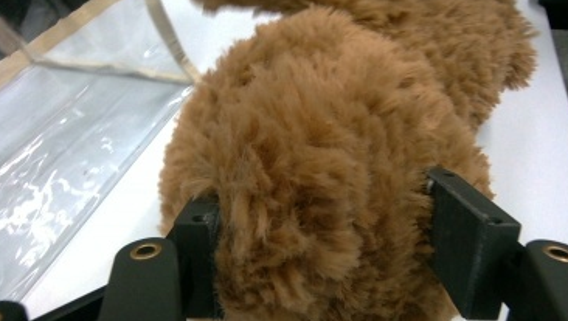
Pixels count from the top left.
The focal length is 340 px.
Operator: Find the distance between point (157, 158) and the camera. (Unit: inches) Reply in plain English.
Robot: Relative to the camera, point (157, 158) sits at a depth of 10 in.
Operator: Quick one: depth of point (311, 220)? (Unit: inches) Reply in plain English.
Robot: The range from the camera to point (311, 220) is 3 in.
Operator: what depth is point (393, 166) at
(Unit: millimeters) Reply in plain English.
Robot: The estimated depth of point (393, 166) from the camera is 87 mm.
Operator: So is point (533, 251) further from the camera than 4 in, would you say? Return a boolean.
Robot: false
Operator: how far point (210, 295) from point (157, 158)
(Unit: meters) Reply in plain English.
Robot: Between point (210, 295) and point (157, 158), the distance is 0.20 m.
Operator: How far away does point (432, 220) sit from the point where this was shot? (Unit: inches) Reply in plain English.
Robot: Looking through the camera, point (432, 220) is about 3 in away.
